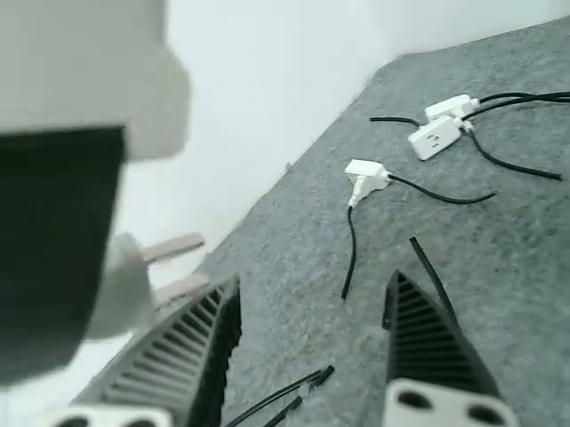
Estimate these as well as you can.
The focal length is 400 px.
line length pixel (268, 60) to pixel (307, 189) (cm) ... 20.5
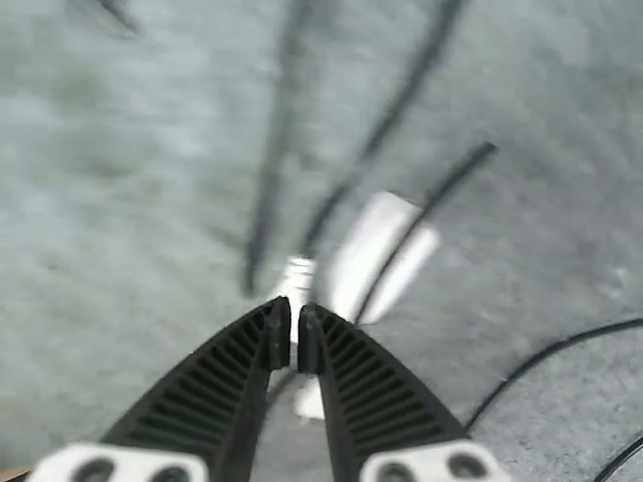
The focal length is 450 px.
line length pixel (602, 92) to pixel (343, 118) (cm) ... 10.4
